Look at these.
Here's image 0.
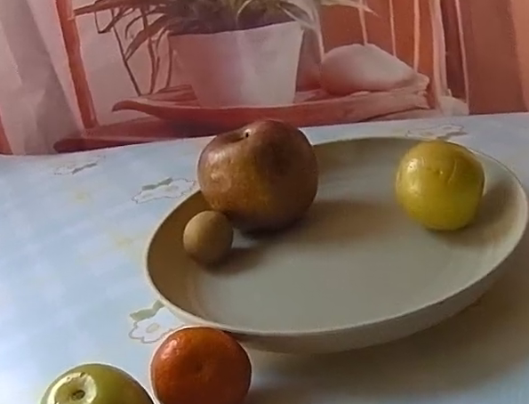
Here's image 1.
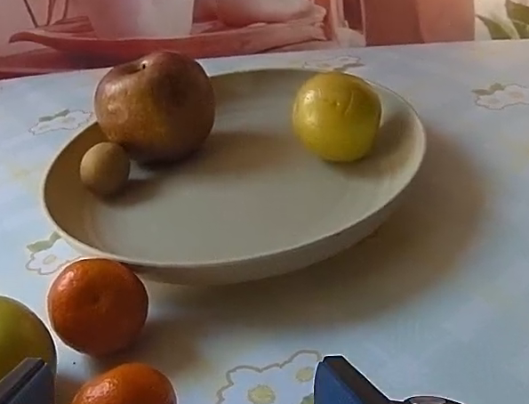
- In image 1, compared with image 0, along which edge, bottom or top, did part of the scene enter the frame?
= bottom
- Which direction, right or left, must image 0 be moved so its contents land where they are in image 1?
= left
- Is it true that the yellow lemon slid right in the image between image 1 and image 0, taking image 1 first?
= yes
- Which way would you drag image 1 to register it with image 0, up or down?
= down
